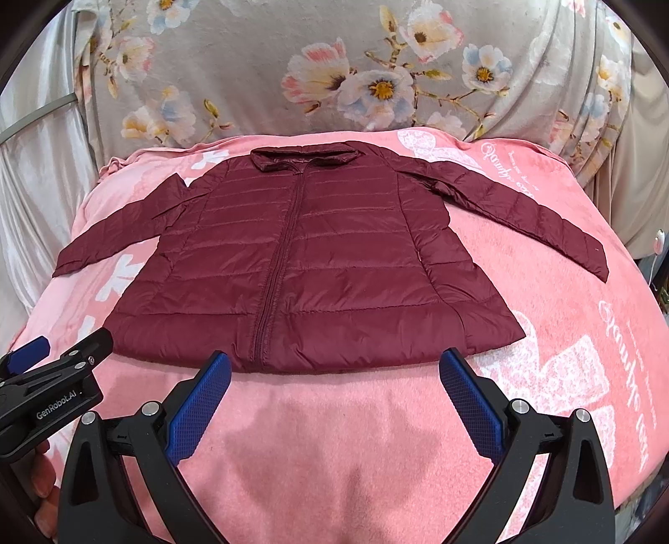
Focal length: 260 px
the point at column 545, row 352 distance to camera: 22 cm
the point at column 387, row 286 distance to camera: 27 cm
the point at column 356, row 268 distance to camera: 30 cm
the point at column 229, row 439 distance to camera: 19 cm
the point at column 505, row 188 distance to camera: 45 cm
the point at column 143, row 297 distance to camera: 29 cm
